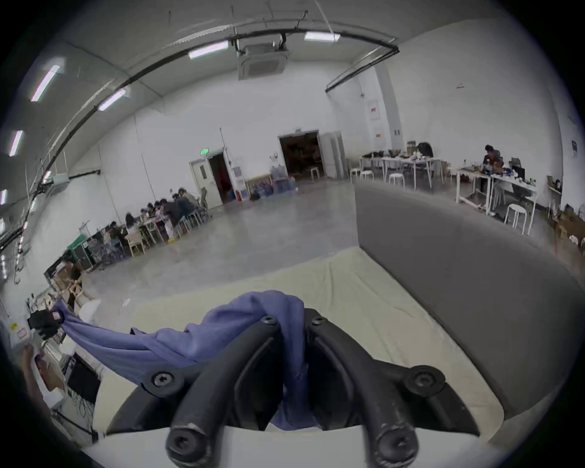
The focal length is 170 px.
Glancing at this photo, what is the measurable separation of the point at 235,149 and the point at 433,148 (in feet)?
23.169

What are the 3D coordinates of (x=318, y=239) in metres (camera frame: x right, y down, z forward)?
(0.380, 0.078, 2.522)

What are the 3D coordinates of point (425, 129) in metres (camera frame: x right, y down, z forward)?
(4.637, -3.654, 4.208)

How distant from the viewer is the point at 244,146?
5.749m

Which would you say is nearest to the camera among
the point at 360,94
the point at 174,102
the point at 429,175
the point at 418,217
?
the point at 418,217

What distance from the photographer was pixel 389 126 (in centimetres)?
516.4

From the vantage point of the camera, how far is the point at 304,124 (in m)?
5.845

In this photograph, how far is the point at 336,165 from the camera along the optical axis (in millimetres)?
5791

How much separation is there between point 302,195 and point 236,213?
200.7 centimetres

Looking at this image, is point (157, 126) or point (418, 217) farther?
point (157, 126)

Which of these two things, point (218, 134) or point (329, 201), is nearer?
point (329, 201)

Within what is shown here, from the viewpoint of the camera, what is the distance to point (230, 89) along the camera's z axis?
4719mm

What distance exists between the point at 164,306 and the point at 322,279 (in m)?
1.203

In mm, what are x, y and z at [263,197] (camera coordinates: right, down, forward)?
(-1000, -1265, 5980)

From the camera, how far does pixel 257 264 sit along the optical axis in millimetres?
2269

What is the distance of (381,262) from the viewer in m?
0.953

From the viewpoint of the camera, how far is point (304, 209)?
390.3 centimetres

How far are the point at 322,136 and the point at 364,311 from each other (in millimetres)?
6471

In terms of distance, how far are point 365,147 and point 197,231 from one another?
7174 millimetres

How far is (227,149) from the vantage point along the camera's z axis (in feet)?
18.470

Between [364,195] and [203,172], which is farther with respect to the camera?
[203,172]

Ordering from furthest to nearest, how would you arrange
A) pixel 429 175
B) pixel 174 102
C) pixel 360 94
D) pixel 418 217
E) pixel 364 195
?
pixel 360 94 > pixel 174 102 > pixel 429 175 > pixel 364 195 > pixel 418 217

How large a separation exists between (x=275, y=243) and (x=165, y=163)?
594.7 cm
